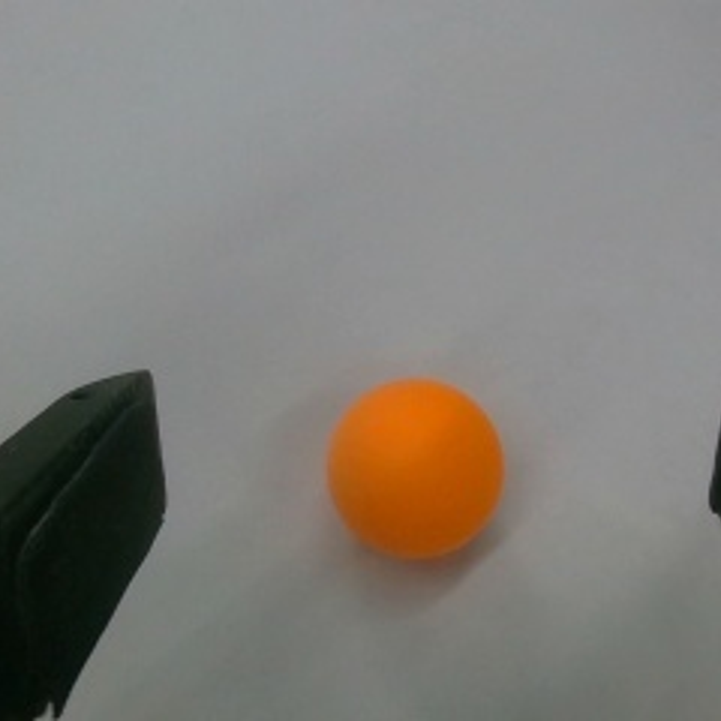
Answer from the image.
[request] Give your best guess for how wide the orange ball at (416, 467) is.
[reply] 3.8 centimeters.
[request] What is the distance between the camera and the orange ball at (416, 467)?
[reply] 13.4 centimeters.
